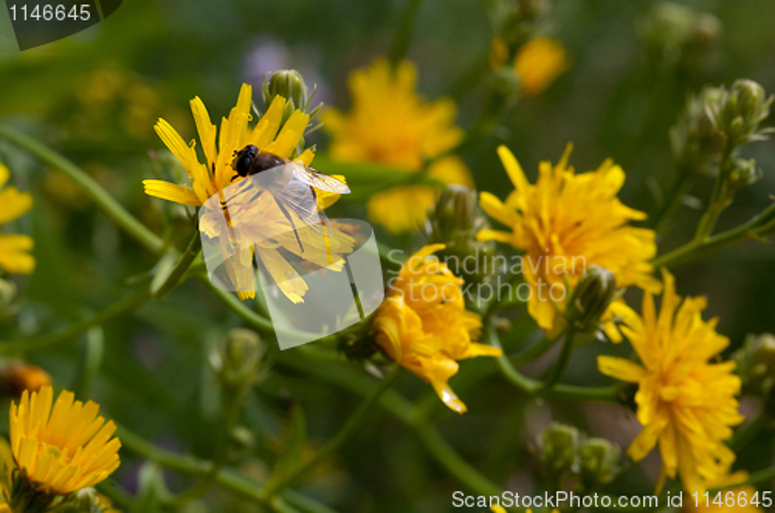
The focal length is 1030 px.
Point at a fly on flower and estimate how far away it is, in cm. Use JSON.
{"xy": [285, 186], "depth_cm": 9.9}
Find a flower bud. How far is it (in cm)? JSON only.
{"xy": [461, 233], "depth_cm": 12.2}
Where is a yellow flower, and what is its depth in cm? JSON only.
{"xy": [681, 388], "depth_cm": 12.5}
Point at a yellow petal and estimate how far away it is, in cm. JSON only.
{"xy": [205, 130], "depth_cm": 9.7}
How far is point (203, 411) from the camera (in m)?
0.159
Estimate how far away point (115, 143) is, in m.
0.179
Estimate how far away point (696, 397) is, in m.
0.124
